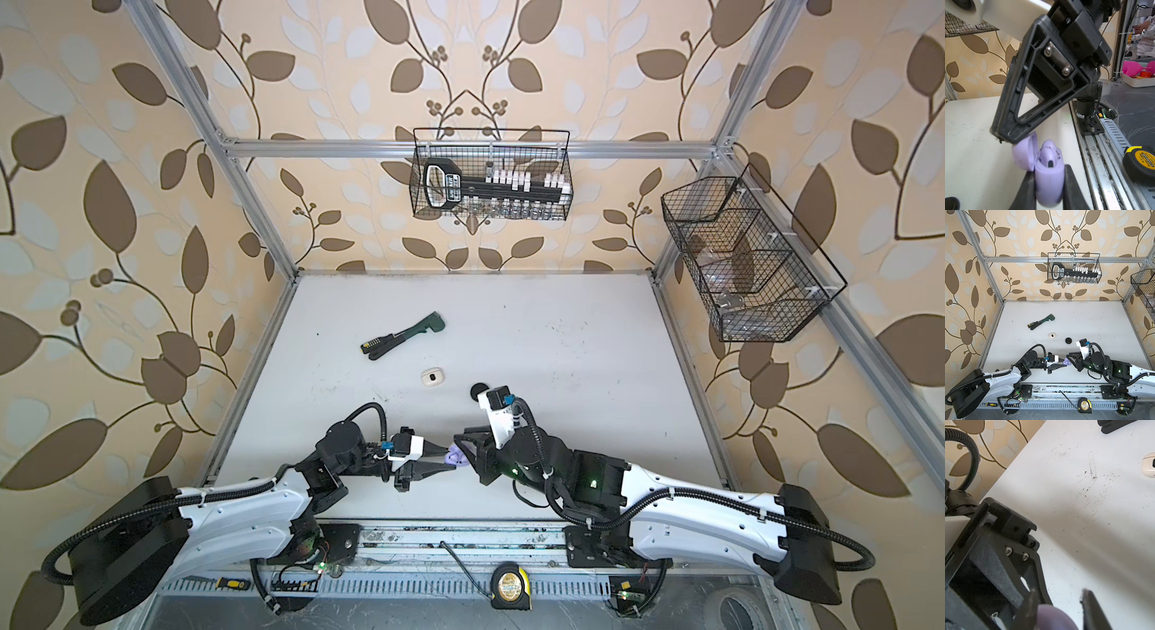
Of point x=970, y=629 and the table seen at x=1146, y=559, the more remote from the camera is the table seen at x=1146, y=559.
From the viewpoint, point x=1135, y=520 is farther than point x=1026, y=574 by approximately 0.127 m.
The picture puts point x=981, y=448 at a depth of 0.619 m.
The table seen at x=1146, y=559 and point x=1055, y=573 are 0.154 m apart.
